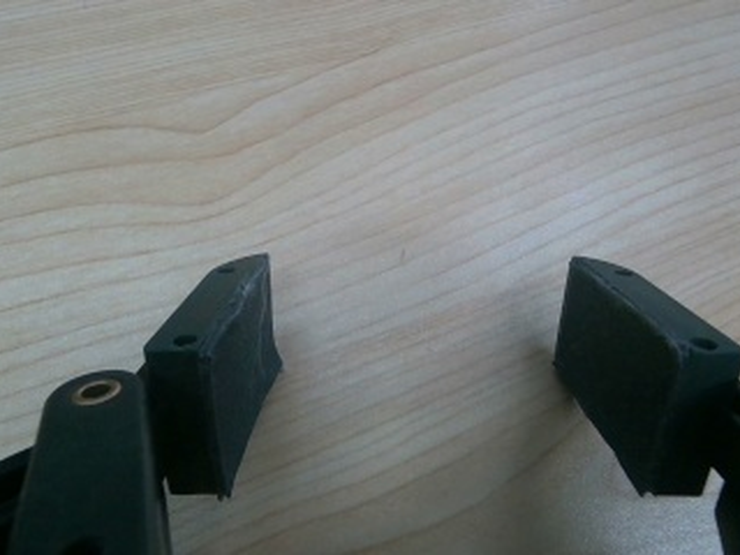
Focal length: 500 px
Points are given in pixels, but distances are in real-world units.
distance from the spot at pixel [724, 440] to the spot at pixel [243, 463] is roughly 7.8 cm
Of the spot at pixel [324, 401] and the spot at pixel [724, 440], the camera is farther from the spot at pixel [324, 401].
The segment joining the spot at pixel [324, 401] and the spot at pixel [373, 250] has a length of 3.7 cm.
